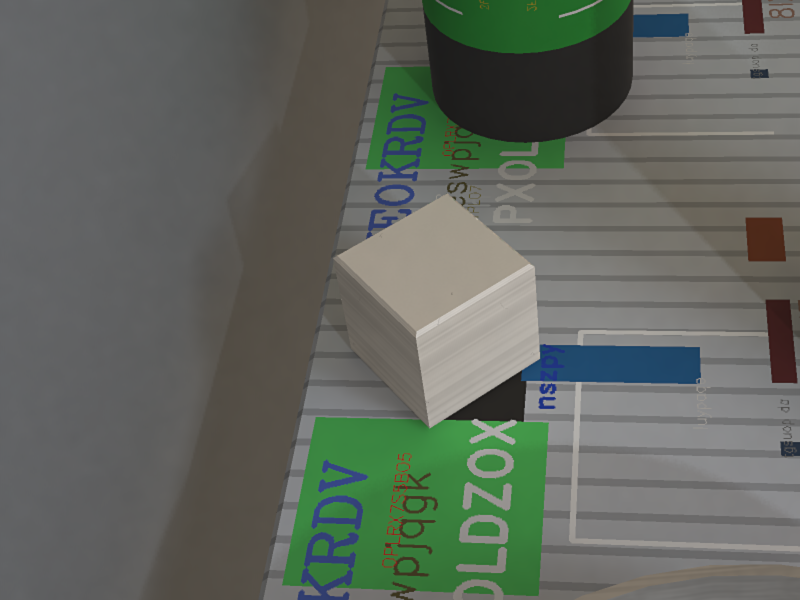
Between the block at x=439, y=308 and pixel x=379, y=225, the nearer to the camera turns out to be the block at x=439, y=308.
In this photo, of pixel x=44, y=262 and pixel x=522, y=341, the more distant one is pixel x=522, y=341.
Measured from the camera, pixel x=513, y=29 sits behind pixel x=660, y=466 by 70 millimetres.
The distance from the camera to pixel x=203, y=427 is 496 millimetres.
